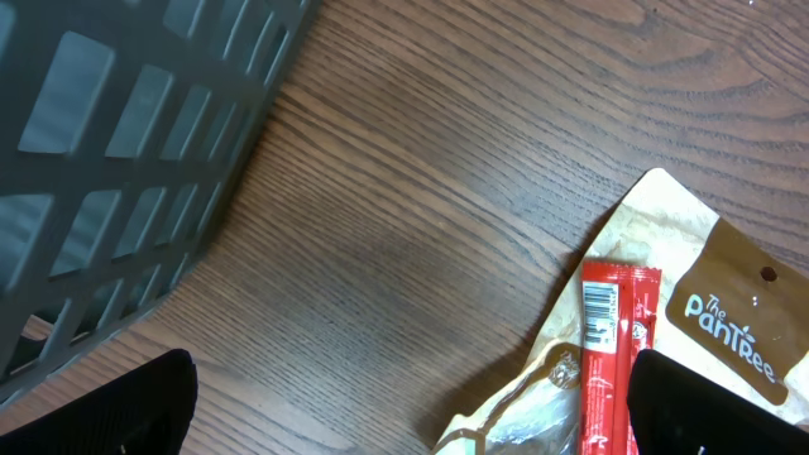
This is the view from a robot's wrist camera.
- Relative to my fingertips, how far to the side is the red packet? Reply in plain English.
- Centering the tool tip on the red packet calls for a sideways translation of 102 mm to the right.
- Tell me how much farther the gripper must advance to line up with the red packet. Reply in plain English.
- Ignoring sideways offset, the red packet is ahead of the fingertips along the tool axis by 92 mm.
